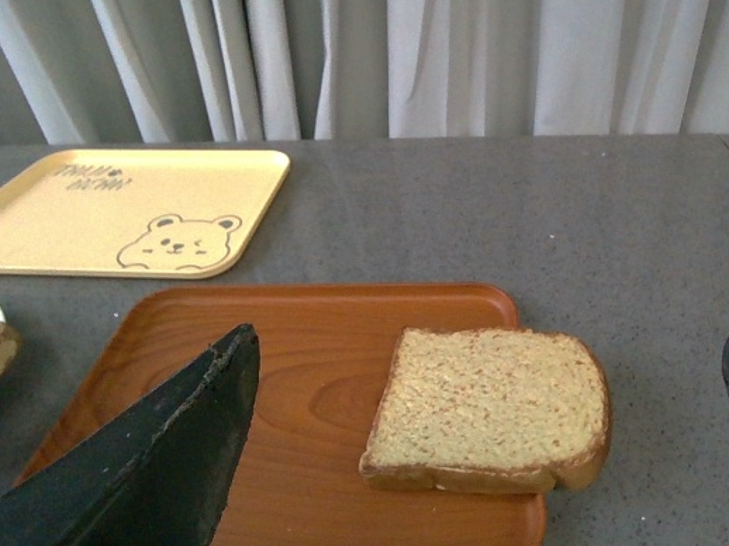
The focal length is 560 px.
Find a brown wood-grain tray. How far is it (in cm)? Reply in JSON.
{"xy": [299, 491], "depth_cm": 32.4}
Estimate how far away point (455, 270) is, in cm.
49.2
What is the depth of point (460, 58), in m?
0.642
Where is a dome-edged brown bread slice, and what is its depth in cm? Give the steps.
Position in the image: (490, 410)
Opposite edges: (378, 406), (610, 415)
Size in the image = sqrt((610 - 378)^2 + (415 - 406)^2) = 232 px
Physical size ≈ 14.0 cm
Depth = focal length * physical size / size in the image = 560 * 14.0 / 232 = 33.8 cm
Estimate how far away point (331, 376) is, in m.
0.394
